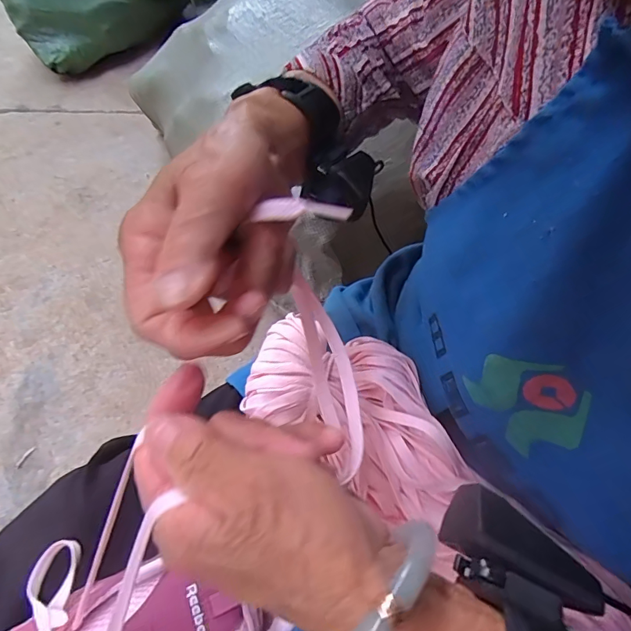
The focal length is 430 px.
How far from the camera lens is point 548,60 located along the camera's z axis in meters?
0.185

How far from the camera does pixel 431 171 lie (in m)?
0.275

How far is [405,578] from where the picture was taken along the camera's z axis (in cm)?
15.4

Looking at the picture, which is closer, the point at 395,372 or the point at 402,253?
the point at 395,372

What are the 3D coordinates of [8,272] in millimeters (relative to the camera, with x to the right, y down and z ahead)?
(-619, -93, 913)

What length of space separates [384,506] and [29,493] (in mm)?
635

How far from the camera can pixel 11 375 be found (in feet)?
2.595

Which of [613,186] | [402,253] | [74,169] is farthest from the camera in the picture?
[74,169]

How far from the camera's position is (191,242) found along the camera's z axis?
0.162m

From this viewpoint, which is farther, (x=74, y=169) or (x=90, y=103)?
(x=90, y=103)

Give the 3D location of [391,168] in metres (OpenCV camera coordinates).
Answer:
(0.127, -0.242, 0.687)

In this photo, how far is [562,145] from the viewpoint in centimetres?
17.9

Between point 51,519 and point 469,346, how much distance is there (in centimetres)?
35.4

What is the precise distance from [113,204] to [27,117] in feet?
1.503

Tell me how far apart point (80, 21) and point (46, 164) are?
517mm

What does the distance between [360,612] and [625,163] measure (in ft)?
0.612

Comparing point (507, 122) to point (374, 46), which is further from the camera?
point (374, 46)

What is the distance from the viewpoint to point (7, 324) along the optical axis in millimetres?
842

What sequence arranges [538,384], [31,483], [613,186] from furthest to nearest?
[31,483]
[538,384]
[613,186]

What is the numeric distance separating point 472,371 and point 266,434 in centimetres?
13.6

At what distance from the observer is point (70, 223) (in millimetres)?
989

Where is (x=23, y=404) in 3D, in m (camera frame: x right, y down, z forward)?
(-0.481, 0.143, 0.762)

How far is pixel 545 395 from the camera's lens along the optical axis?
0.762 ft
